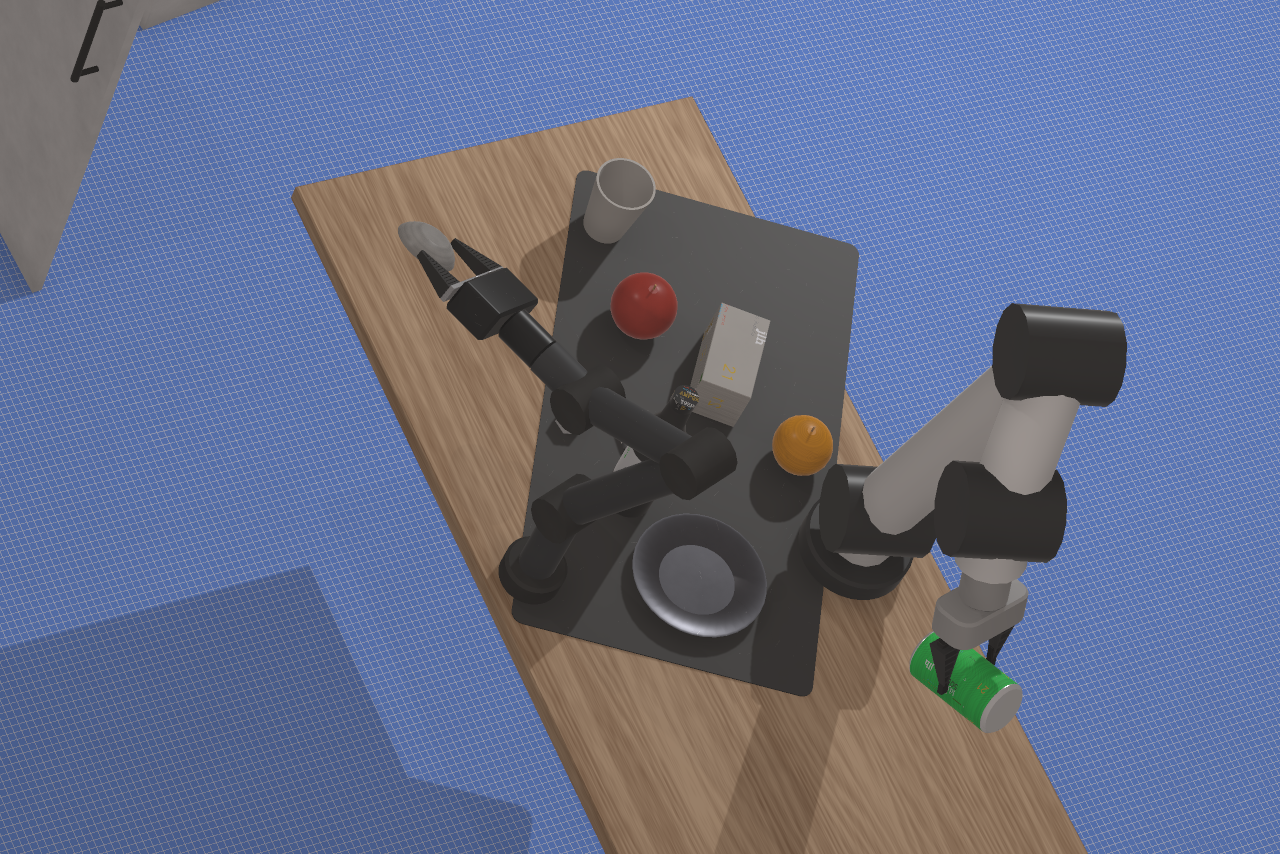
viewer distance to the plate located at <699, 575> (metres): 5.66
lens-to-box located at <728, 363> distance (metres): 5.75
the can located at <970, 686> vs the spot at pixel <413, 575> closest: can located at <970, 686>
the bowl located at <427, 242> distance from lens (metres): 5.39
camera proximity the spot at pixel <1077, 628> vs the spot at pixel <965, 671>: spot at pixel <965, 671>
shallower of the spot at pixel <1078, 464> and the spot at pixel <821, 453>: spot at pixel <821, 453>
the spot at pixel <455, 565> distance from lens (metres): 6.34
